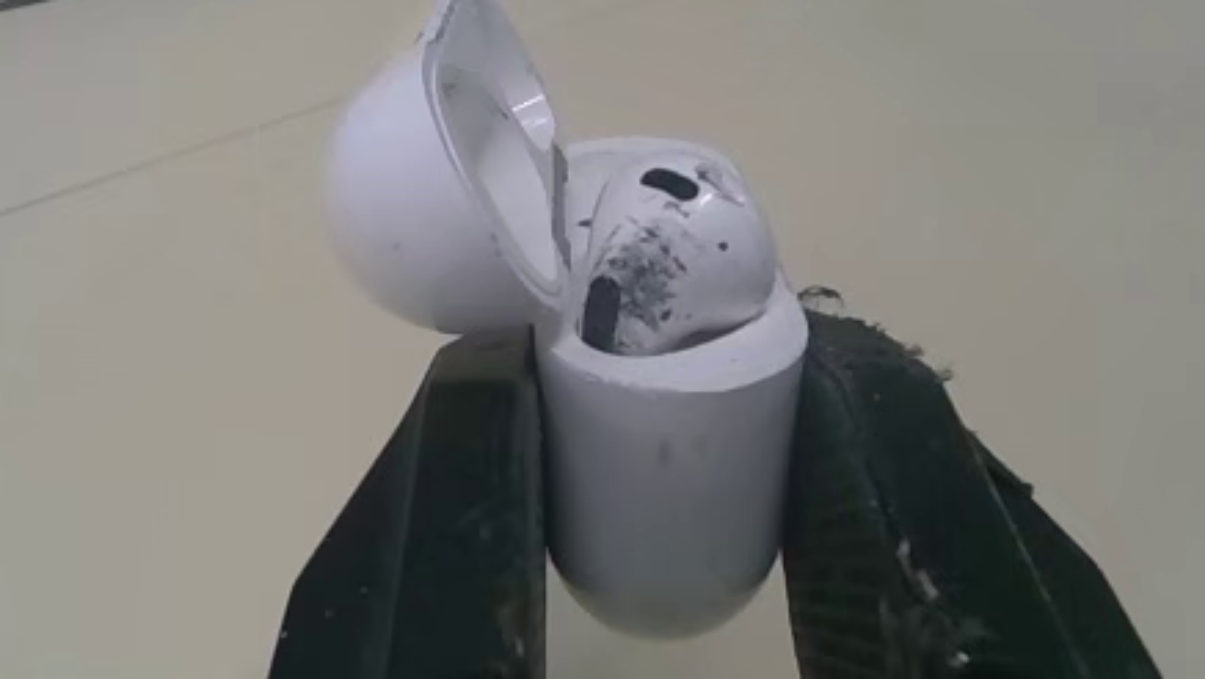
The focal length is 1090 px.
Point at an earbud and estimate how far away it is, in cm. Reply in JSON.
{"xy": [682, 252], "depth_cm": 7.5}
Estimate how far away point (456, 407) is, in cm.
7.0
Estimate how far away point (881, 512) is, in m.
0.07
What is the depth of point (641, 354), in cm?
7.5
